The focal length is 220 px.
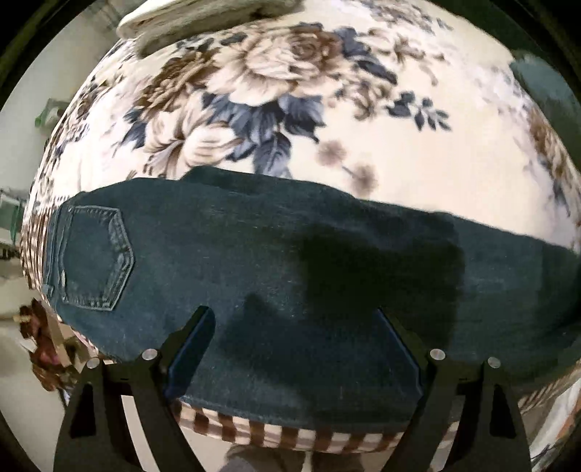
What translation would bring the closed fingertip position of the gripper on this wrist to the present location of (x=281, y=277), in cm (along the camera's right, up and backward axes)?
(-0.4, 1.3, -1.9)

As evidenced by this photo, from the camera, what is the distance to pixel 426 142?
0.172 m

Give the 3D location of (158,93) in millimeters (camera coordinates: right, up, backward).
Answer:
(-213, 249, -255)

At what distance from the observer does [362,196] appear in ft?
0.588

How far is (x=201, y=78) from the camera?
0.240 meters

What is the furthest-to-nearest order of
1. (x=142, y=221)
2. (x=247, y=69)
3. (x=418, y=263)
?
1. (x=247, y=69)
2. (x=142, y=221)
3. (x=418, y=263)

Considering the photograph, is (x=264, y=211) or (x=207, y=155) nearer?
(x=264, y=211)

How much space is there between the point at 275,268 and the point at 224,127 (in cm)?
17.1

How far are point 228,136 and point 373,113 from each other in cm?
15.4

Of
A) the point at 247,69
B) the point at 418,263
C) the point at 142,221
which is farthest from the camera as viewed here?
the point at 247,69

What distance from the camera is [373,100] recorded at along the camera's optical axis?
18.9 cm

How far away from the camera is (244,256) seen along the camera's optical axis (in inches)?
6.17

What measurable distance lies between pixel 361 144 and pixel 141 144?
0.933 feet

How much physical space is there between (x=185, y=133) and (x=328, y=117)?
167 millimetres

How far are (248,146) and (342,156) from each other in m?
0.094

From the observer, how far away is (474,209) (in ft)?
0.509

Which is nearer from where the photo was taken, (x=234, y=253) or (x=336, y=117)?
(x=234, y=253)

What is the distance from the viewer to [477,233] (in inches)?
5.78

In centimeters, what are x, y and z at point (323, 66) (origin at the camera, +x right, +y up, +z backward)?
(4.3, 22.1, -20.7)

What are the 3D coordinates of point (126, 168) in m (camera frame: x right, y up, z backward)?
(-0.228, 0.109, -0.240)

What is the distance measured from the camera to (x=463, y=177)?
160 mm

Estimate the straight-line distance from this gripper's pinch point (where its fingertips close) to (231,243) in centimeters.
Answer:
6.3

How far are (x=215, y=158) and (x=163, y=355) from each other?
19.8 centimetres

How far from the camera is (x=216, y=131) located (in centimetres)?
21.7

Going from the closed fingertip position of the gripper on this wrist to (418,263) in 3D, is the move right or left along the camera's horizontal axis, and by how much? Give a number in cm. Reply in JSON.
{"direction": "right", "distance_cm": 9.6}
